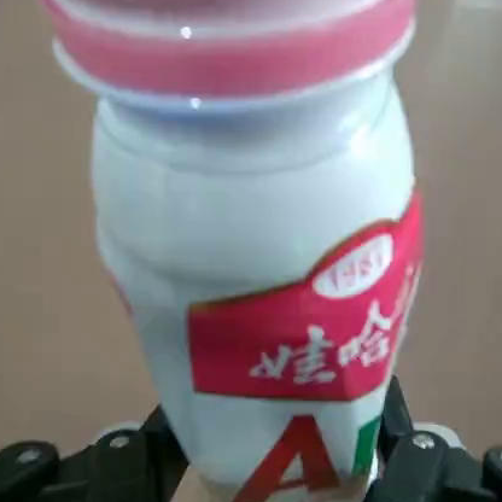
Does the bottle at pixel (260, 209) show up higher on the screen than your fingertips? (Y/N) Y
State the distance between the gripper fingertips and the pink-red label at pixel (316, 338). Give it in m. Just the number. 0.098
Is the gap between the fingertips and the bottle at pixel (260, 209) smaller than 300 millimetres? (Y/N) Y
